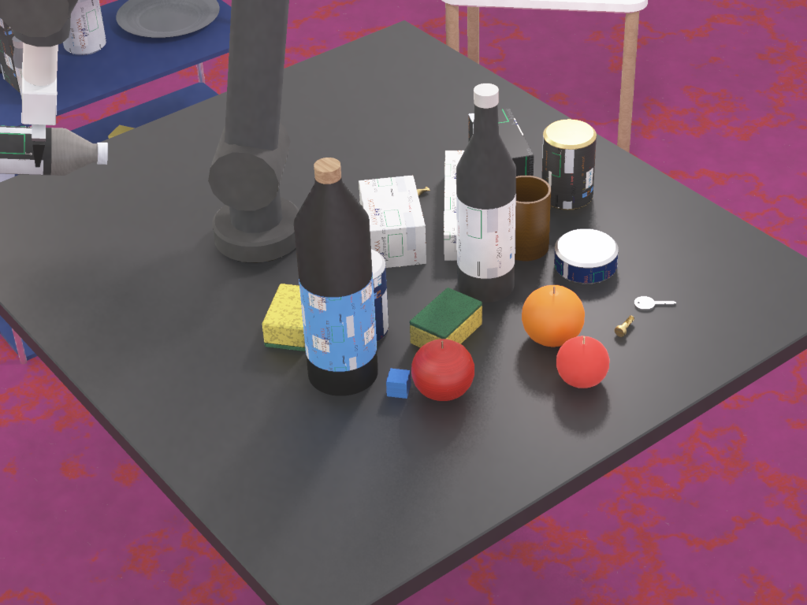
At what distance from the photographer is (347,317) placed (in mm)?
1796

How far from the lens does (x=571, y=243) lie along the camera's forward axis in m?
2.041

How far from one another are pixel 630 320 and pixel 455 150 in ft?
1.367

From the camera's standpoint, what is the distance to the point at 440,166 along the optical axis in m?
2.260

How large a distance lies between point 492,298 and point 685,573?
2.576 feet

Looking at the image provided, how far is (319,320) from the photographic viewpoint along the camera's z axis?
1801mm

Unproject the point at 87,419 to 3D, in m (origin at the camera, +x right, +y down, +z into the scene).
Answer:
(-0.599, 0.222, 2.877)

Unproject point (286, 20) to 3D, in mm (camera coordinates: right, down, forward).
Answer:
(-147, -354, 1907)

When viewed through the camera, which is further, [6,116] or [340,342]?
[6,116]

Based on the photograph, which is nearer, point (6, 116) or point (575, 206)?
point (575, 206)

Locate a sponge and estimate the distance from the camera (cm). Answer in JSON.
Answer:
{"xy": [446, 318], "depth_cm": 192.2}

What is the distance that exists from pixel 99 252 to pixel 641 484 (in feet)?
3.596

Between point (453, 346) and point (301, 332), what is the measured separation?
20.9cm

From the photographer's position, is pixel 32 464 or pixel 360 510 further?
pixel 32 464

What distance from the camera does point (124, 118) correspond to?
322.2cm

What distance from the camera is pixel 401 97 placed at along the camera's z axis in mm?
2419

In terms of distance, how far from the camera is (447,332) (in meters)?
1.900

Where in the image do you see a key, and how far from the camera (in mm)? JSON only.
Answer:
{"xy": [649, 303], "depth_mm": 1986}

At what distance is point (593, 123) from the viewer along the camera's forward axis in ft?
11.923
